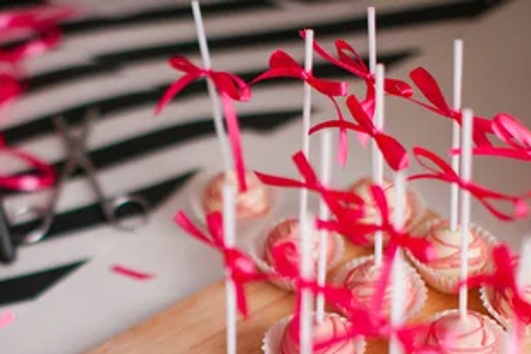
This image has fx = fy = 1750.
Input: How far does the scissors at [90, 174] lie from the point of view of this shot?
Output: The depth is 34.0 inches.
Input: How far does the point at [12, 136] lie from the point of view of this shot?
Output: The depth is 35.6 inches.
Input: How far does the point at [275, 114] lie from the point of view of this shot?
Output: The depth is 35.3 inches.
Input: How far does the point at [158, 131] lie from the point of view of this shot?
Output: The depth is 35.3 inches.
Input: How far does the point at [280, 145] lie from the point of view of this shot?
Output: The depth is 34.3 inches.
